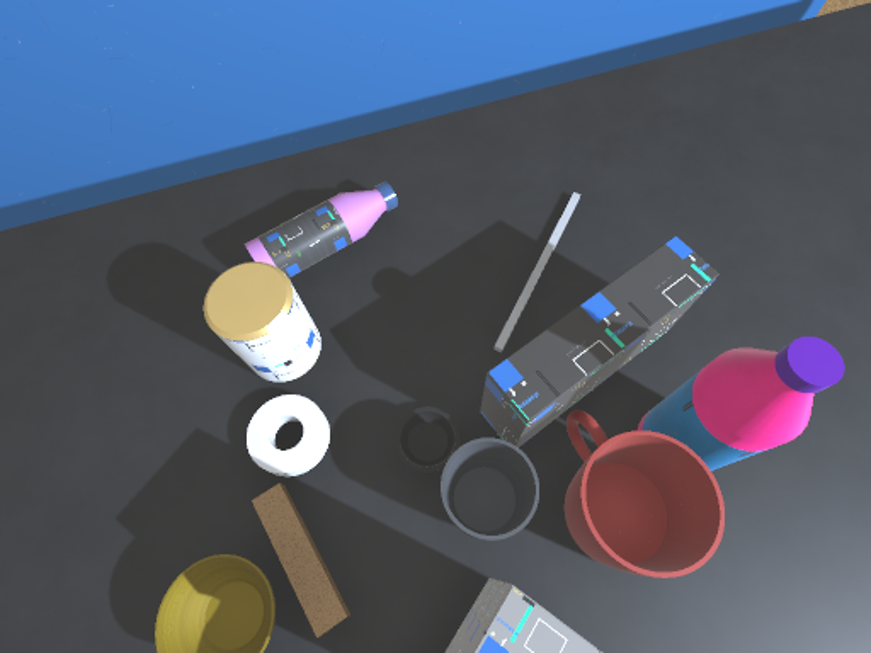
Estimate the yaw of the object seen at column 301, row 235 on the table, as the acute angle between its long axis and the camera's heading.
60 deg
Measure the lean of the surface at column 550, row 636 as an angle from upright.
90 deg
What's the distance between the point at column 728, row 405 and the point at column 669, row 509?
0.149 m
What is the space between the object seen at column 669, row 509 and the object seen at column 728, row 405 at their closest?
0.004 m
